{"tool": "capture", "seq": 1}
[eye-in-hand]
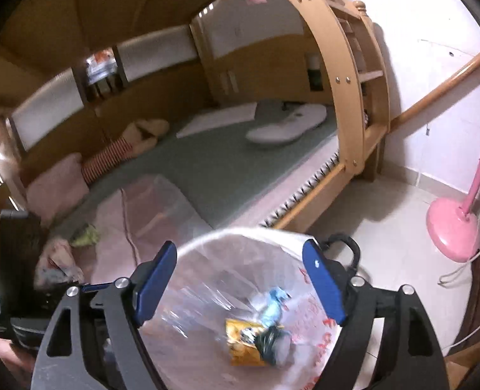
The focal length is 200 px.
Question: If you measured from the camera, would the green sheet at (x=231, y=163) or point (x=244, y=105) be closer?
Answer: the green sheet at (x=231, y=163)

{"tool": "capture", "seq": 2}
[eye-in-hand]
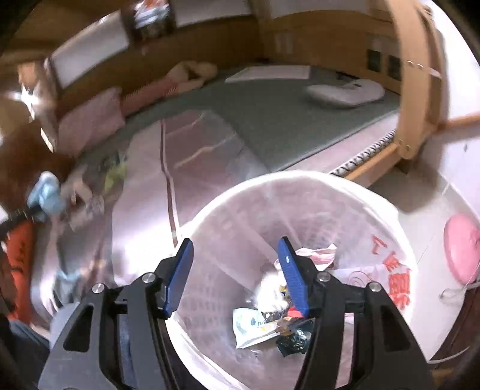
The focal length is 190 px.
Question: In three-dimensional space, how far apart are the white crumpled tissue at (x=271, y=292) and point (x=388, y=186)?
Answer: 82.0 cm

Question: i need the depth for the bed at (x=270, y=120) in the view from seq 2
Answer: 50.9 cm

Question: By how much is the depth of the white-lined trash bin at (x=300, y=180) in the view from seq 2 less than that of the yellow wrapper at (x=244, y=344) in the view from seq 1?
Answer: 7.3 cm

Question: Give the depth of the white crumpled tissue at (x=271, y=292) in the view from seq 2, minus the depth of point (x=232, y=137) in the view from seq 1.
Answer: -58.4 cm

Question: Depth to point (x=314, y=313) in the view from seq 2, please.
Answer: 6.1 cm

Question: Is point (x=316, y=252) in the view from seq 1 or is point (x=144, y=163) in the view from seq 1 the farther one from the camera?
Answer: point (x=144, y=163) in the view from seq 1

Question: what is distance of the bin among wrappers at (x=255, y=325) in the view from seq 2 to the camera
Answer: 22.8 cm

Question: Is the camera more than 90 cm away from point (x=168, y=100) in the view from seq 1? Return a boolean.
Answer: true

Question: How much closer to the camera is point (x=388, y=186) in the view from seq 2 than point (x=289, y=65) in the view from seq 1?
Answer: 25.3 cm

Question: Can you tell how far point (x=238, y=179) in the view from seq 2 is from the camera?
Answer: 35.1 cm

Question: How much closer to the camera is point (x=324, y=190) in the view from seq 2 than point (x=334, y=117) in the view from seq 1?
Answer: 53.4 cm

